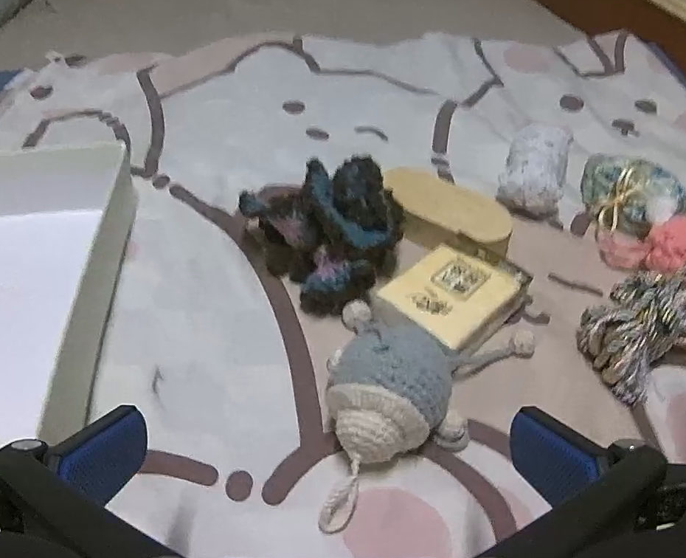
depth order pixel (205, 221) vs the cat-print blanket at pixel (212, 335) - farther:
pixel (205, 221)
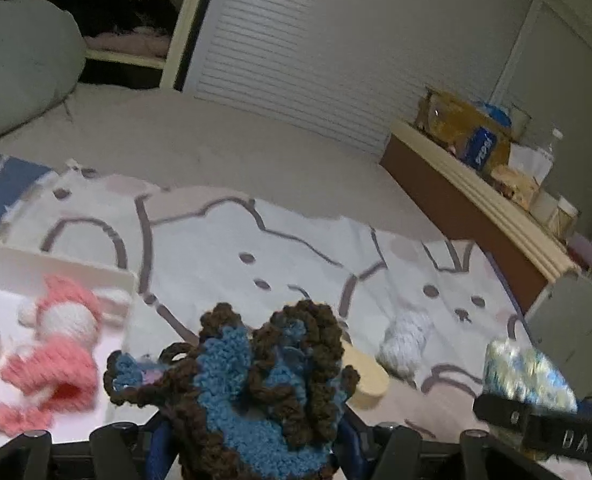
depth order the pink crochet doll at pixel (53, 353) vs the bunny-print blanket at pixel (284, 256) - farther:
bunny-print blanket
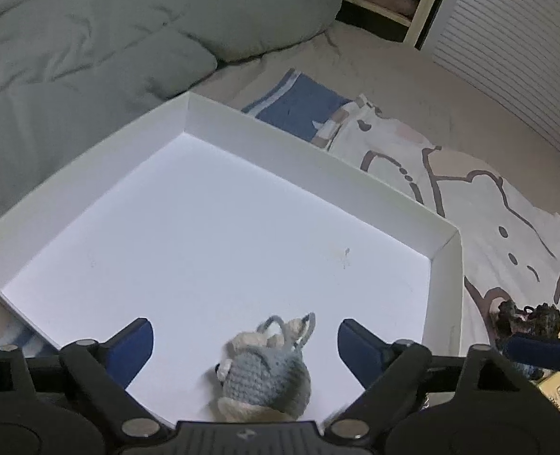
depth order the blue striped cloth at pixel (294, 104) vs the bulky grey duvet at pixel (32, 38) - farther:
blue striped cloth
